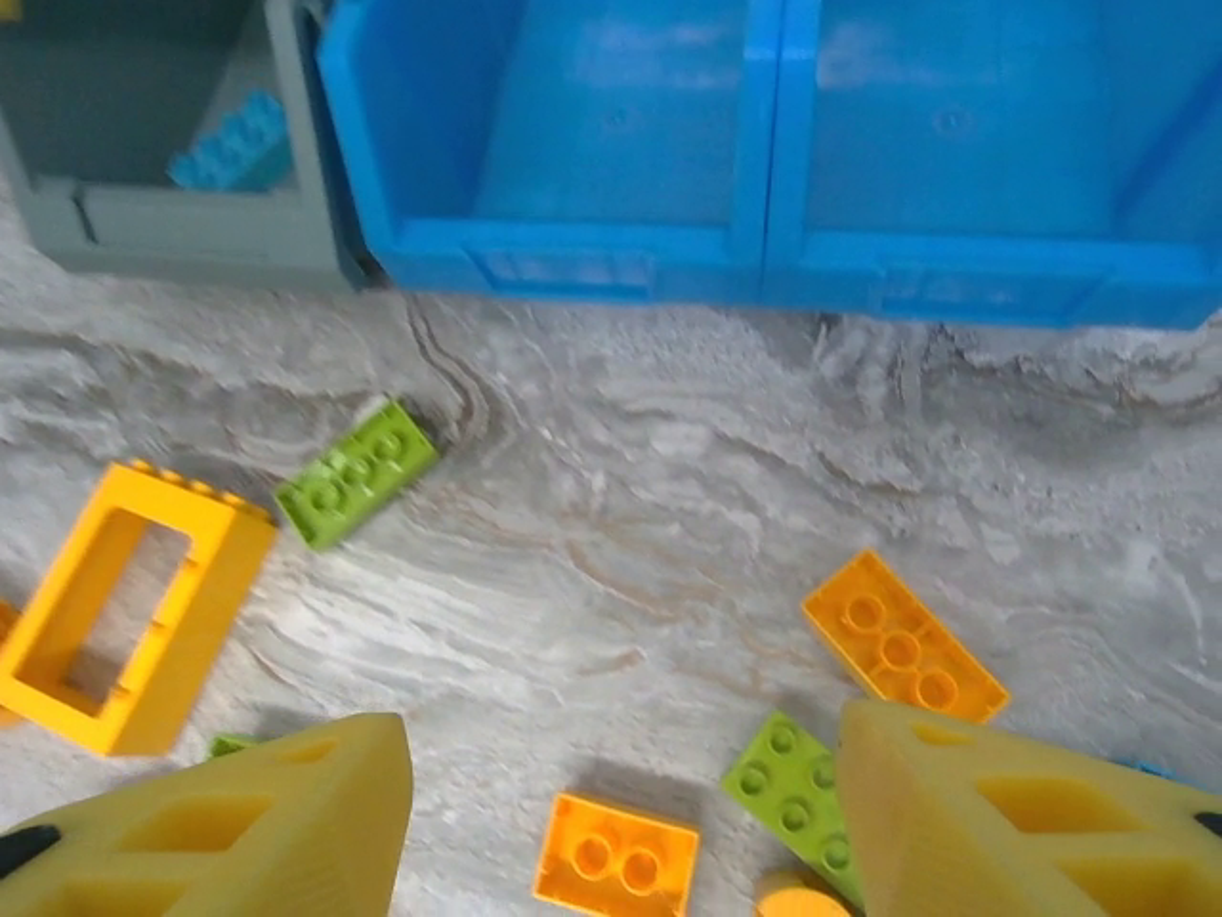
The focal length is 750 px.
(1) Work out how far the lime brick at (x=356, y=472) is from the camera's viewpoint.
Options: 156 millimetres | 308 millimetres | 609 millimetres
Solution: 308 millimetres
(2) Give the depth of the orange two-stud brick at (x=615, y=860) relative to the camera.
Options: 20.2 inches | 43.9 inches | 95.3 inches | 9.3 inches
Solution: 9.3 inches
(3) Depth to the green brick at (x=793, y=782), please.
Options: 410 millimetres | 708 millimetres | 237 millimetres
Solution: 237 millimetres
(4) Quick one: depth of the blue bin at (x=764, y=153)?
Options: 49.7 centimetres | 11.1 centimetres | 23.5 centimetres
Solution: 23.5 centimetres
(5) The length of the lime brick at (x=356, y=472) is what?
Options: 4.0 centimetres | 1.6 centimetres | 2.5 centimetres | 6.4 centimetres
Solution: 6.4 centimetres
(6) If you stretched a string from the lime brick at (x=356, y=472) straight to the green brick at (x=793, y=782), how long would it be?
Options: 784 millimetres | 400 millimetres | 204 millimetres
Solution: 204 millimetres
